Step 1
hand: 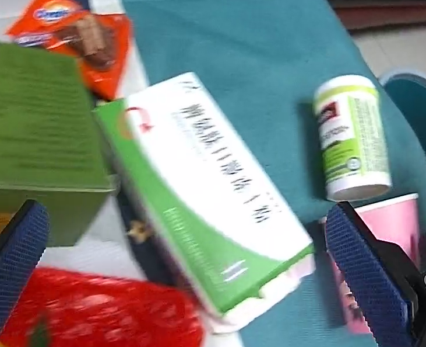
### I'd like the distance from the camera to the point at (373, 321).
0.086 metres

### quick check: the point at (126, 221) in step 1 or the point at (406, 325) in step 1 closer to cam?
The point at (406, 325) in step 1

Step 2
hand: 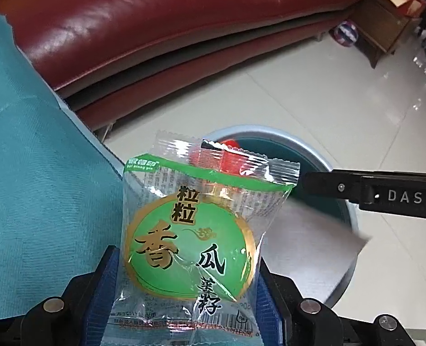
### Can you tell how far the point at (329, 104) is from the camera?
1.125 metres

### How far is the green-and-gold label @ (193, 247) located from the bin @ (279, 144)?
0.269 metres

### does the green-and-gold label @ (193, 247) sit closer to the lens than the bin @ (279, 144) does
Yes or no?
Yes

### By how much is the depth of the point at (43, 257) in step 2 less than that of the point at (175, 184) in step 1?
0.061 metres

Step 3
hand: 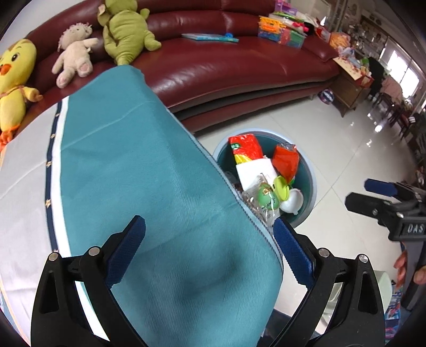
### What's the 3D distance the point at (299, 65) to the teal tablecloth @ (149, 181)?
1.093 metres

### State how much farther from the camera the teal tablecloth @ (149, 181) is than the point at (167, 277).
0.051 metres

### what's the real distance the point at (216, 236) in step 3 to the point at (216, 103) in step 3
0.604 metres

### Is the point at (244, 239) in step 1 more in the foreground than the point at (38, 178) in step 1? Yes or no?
No

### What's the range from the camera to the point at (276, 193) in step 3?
0.305 metres

